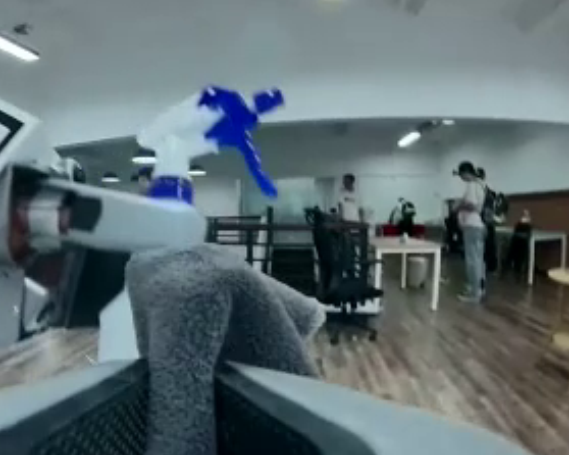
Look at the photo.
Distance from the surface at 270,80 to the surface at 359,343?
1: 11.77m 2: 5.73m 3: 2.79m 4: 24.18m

3

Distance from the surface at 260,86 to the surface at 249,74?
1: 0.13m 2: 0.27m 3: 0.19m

3

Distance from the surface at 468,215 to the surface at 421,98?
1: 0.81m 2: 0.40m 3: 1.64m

3

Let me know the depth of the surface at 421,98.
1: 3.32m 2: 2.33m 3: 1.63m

1

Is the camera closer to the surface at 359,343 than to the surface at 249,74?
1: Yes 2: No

1

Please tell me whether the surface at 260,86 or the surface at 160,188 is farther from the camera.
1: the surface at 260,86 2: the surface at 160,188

1

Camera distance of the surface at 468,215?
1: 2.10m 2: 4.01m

2

